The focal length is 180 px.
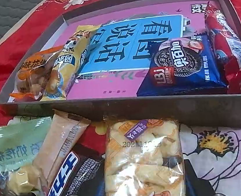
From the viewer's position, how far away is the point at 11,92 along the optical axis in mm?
239

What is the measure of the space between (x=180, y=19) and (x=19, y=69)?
22.3cm

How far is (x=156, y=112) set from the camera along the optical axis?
4.94 inches

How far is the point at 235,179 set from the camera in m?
0.088

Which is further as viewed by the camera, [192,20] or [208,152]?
[192,20]

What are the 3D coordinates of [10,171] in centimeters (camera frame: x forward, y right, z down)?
(13.5, -10.6, 6.3)

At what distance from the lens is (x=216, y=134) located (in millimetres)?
112

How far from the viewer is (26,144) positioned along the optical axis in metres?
0.148

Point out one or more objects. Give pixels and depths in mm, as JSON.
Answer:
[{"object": "grey tray", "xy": [148, 109], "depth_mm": 124}, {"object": "blue cookie packet", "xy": [183, 62], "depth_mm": 131}, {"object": "red packet", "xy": [229, 45], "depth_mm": 115}, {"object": "green packet", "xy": [14, 144], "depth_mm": 144}]

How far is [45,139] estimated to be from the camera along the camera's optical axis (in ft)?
0.480

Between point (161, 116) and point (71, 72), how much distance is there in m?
0.118

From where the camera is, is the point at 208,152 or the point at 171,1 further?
the point at 171,1

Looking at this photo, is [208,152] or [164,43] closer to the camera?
[208,152]

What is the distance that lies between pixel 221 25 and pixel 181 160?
4.82 inches

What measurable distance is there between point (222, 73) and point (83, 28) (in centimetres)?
18.3

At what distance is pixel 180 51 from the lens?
0.459 ft

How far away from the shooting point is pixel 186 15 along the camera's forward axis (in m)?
0.218

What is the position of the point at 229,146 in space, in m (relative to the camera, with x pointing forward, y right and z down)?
(0.103, 0.074, 0.032)
